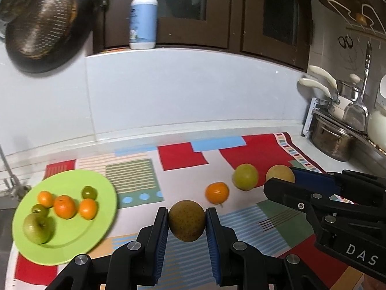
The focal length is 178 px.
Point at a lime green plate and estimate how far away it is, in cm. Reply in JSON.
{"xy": [101, 202], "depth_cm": 27.3}
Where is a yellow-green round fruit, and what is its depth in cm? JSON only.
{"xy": [244, 177], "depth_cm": 31.3}
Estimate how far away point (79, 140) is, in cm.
37.0
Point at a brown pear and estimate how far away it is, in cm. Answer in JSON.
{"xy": [186, 222], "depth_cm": 10.7}
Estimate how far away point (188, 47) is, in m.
0.379
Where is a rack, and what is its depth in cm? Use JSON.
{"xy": [310, 117], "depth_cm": 53.3}
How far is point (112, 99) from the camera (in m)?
0.348
